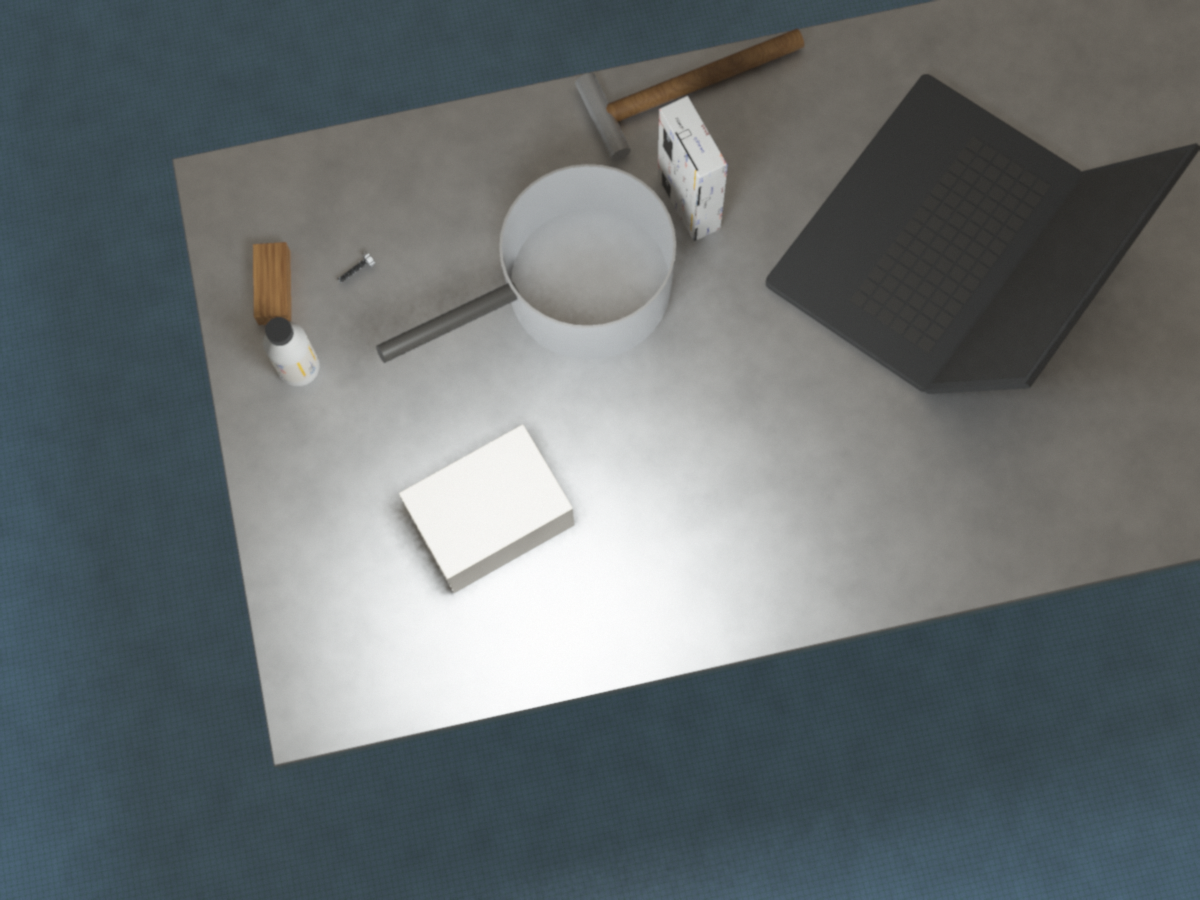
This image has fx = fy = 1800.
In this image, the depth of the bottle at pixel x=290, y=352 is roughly 202cm.
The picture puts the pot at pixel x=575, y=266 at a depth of 214cm.
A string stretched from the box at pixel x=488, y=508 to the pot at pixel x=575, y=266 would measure 34cm.
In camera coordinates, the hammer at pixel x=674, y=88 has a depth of 218cm.
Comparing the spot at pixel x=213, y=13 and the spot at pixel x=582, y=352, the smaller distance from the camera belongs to the spot at pixel x=582, y=352.
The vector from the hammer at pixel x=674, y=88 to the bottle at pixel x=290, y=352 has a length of 57cm.
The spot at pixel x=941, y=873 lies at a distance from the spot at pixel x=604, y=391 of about 107cm.
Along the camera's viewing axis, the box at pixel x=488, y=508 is 198cm out.
